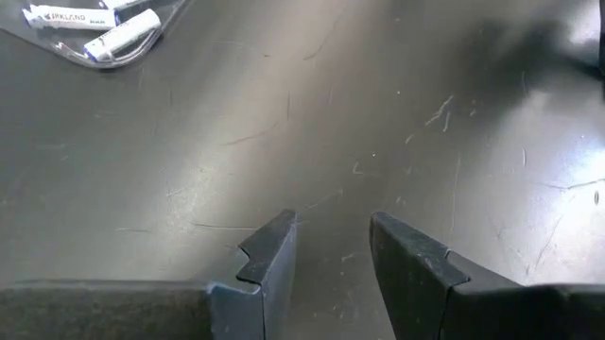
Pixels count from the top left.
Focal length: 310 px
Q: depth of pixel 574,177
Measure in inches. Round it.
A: 9 inches.
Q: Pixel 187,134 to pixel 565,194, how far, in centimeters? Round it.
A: 27 centimeters.
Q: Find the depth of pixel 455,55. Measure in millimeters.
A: 238 millimeters.
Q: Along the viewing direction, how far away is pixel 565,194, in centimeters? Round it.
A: 22 centimeters.
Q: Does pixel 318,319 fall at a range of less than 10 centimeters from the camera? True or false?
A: False.
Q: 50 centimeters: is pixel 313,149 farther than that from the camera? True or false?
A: False.
